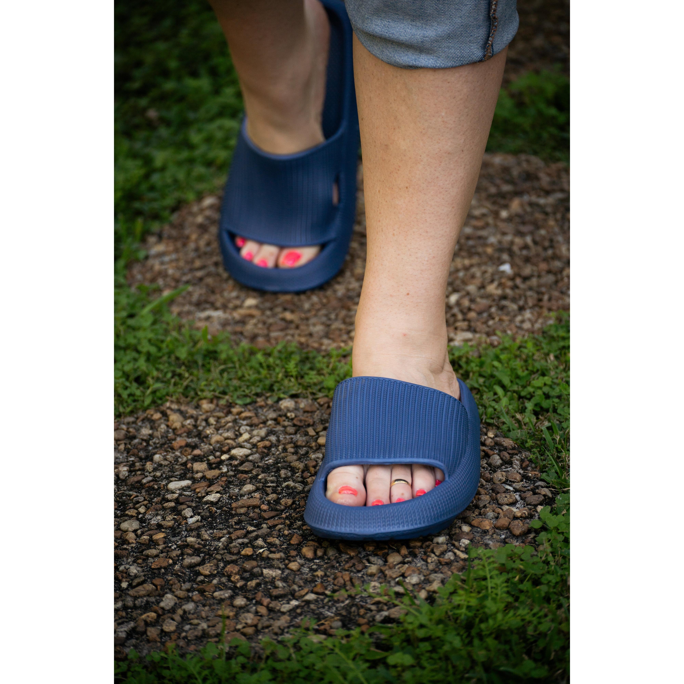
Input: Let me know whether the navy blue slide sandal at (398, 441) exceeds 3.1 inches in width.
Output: Yep.
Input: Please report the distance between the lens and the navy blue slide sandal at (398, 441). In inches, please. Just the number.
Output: 26.8
